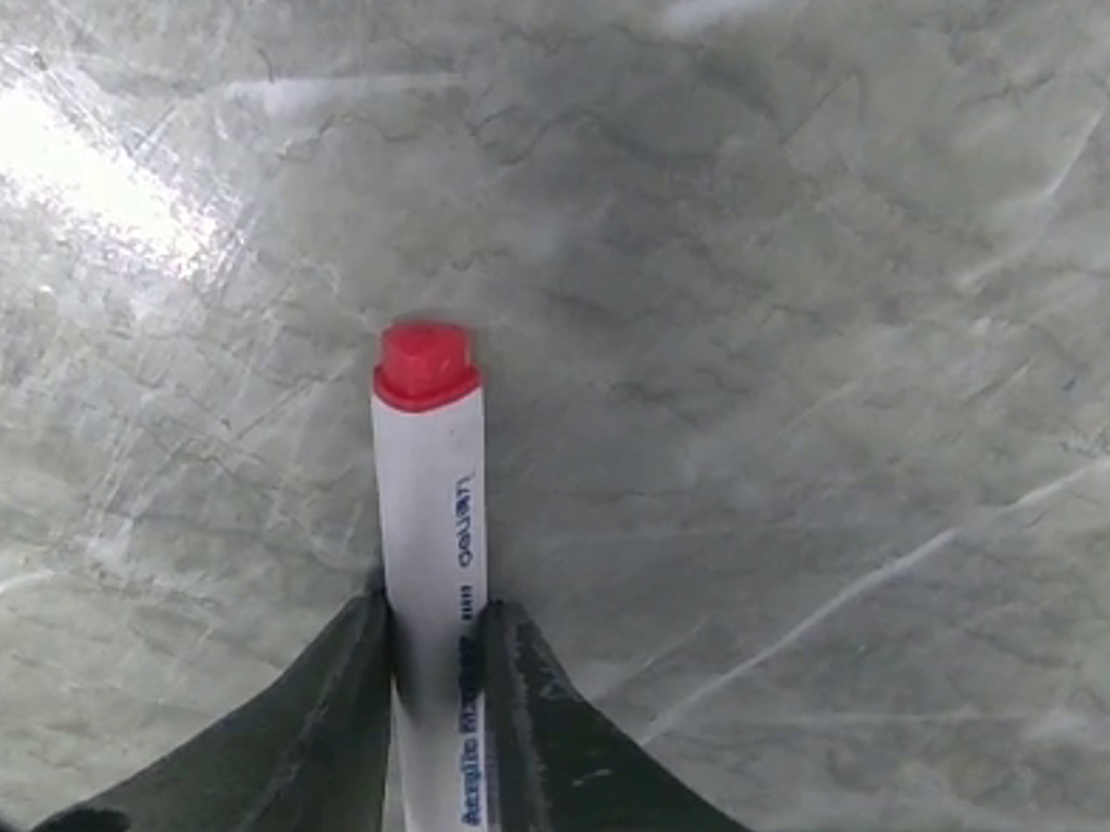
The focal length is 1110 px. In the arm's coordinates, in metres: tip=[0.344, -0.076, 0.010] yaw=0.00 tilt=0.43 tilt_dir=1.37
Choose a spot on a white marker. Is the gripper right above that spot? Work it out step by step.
White marker: pixel (434, 598)
Where the gripper would land: (439, 622)
Error right in the picture: about 0.000 m
Error up in the picture: about 0.007 m
Picture right, in the arm's axes = (cos(yaw), sin(yaw)) = (cos(0.00), sin(0.00)) = (1.000, 0.000)
Picture up, in the arm's axes = (-sin(yaw), cos(yaw)) = (0.000, 1.000)
Move = error right * picture right + error up * picture up = 0.000 * (1.000, 0.000) + 0.007 * (0.000, 1.000) = (0.000, 0.007) m
Target = tip + move = (0.344, -0.076) + (0.000, 0.007) = (0.344, -0.069) m
Distance to move = sqrt(0.000^2 + 0.007^2) = 0.007 m
Lined up (within 0.02 m)? 0.007 < 0.02, so yes
